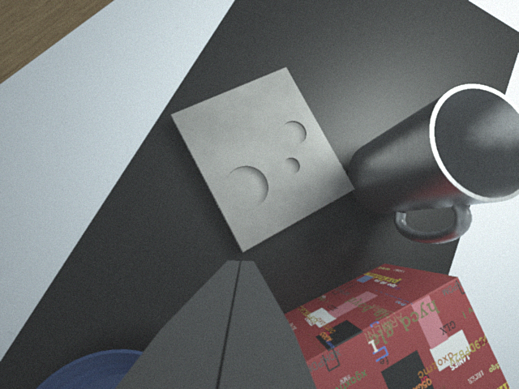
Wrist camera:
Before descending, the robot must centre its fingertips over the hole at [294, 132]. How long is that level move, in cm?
About 13.5 centimetres.

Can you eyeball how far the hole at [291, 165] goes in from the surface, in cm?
About 0.4 centimetres.

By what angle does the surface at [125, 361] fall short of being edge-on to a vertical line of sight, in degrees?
About 55°.

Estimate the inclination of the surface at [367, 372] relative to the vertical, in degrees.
About 90°.

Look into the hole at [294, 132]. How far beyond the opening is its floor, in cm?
About 0.3 centimetres.

